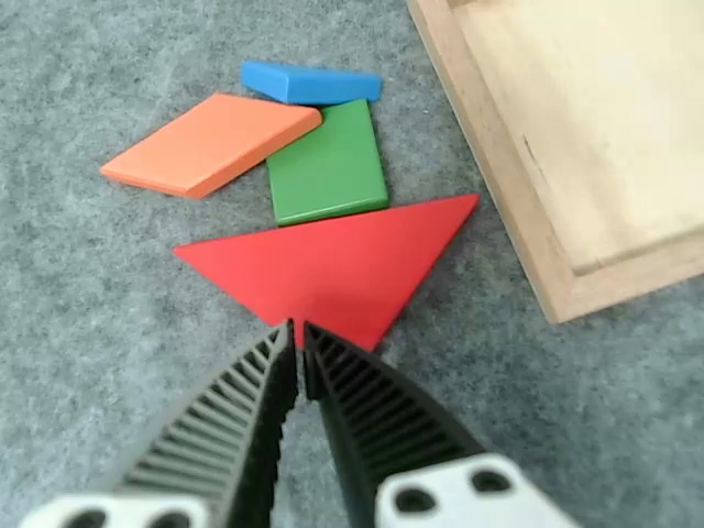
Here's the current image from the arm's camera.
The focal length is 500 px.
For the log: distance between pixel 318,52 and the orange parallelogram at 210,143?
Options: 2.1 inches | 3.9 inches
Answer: 2.1 inches
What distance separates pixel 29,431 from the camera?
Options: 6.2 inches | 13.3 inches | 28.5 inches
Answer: 6.2 inches
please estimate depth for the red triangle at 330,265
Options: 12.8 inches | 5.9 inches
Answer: 5.9 inches
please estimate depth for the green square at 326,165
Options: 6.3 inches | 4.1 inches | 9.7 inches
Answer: 6.3 inches
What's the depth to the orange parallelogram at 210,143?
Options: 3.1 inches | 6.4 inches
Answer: 6.4 inches
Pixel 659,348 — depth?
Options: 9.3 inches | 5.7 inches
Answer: 5.7 inches
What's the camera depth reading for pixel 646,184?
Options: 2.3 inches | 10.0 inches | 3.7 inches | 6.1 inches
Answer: 6.1 inches
